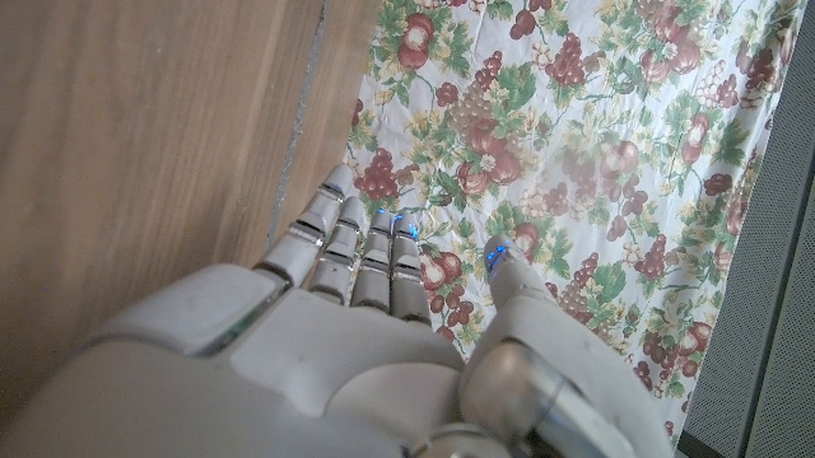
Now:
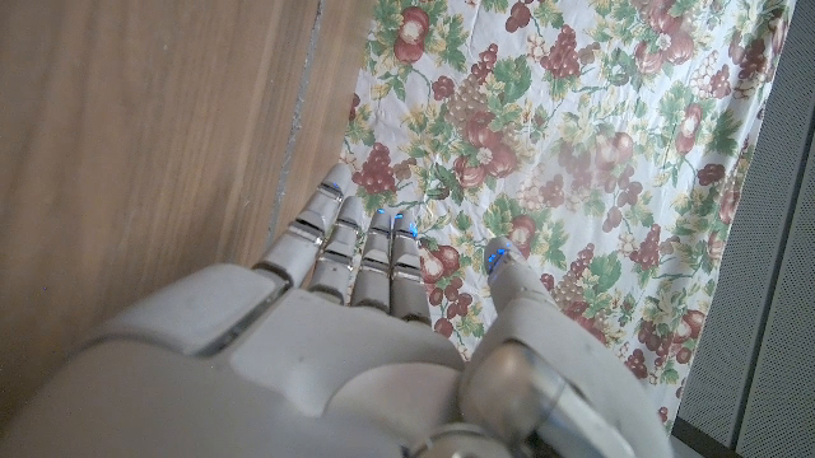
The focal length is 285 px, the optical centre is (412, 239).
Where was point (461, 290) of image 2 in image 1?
[463, 298]
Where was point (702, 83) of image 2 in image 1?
[708, 92]
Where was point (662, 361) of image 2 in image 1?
[668, 374]
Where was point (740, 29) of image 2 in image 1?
[747, 39]
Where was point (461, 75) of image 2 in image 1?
[465, 82]
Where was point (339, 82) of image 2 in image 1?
[342, 87]
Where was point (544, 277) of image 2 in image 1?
[547, 286]
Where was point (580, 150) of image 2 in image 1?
[584, 158]
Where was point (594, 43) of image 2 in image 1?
[599, 51]
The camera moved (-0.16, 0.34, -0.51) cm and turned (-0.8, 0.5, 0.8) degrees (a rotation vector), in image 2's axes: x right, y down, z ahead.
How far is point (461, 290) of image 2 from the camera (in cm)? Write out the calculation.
Same point in image 1: (463, 298)
Lens distortion: small
Without the rotation = (463, 298) rotated by (0.8, -0.5, -0.8) degrees = (461, 293)
Disparity in y = 293 - 290 = 3 px, too small to triangulate
Depth ≈ 58.0 cm
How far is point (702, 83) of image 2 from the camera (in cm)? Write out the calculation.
Same point in image 1: (708, 92)
Lens distortion: small, but non-square pixels can throw off triangulation
Depth ≈ 59.2 cm
